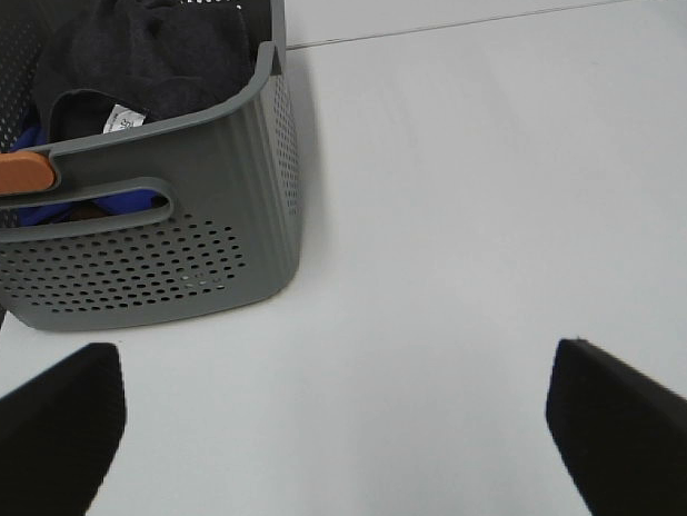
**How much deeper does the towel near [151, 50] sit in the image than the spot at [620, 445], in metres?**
0.397

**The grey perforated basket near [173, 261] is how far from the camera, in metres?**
0.379

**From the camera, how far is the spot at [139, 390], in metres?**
0.405

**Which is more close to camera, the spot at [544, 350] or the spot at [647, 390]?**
spot at [647, 390]

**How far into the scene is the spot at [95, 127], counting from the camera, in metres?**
0.433

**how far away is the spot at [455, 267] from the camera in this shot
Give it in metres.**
0.451

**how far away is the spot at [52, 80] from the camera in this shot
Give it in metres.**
0.495

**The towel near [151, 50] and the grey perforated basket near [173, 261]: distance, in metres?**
0.232

